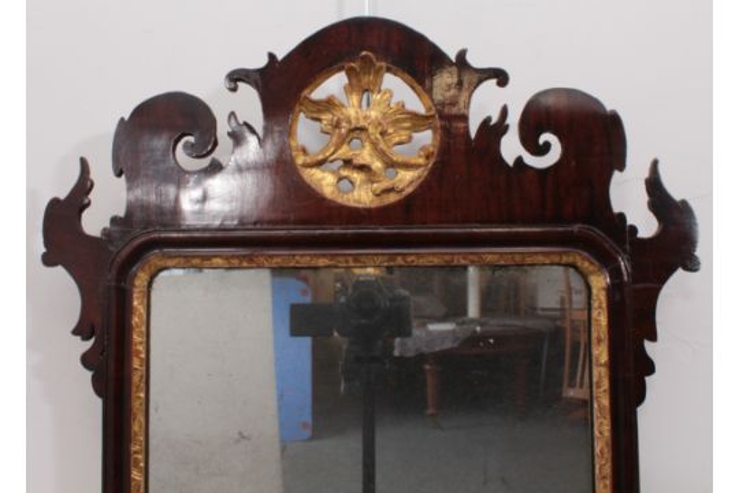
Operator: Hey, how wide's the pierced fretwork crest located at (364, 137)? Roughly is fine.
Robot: 12 centimetres
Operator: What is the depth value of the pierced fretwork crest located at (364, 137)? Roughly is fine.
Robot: 78 centimetres
